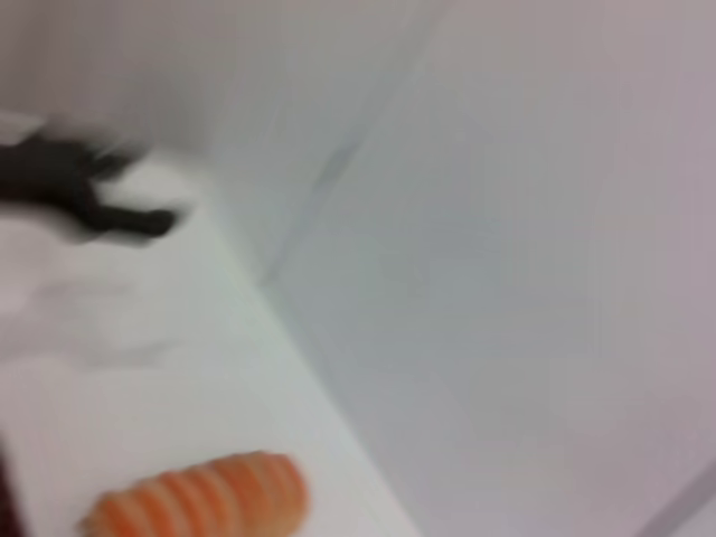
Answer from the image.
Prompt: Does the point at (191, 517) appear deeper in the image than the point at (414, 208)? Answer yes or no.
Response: No.

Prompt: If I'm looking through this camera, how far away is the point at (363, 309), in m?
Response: 0.574 m from the camera.

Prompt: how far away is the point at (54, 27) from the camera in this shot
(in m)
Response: Somewhere near 1.007 m.

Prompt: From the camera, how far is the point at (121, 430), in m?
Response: About 0.443 m.

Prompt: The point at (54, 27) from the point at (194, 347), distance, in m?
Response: Approximately 0.707 m.

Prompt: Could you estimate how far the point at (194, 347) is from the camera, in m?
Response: The camera is 0.539 m from the point at (194, 347).

